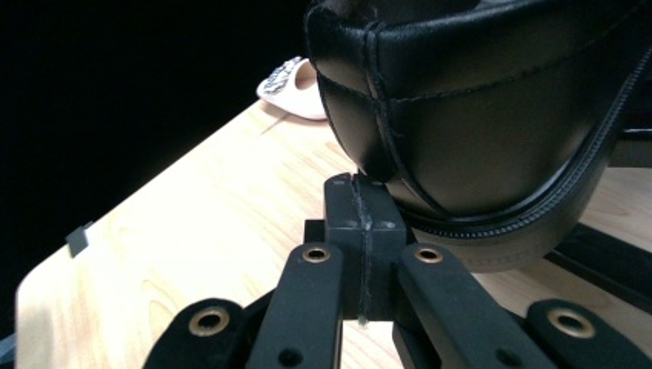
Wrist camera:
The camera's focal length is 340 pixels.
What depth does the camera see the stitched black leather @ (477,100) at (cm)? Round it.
About 8 cm
